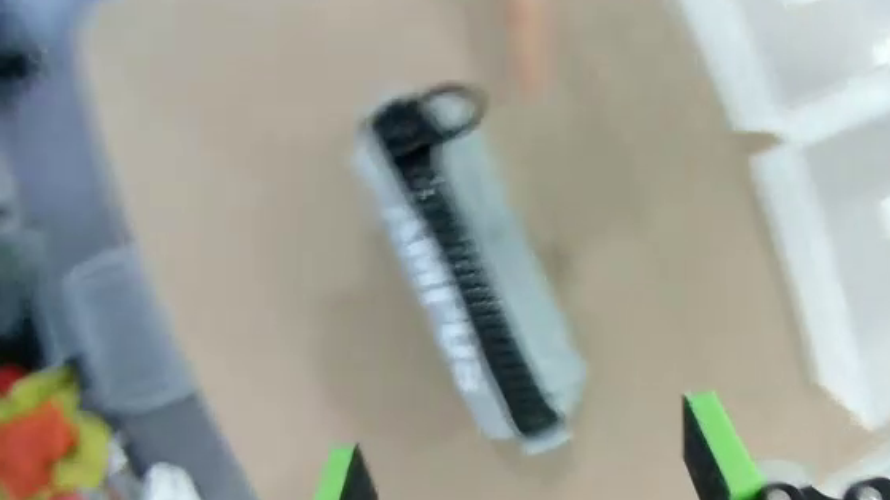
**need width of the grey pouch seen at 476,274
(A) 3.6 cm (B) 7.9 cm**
(B) 7.9 cm

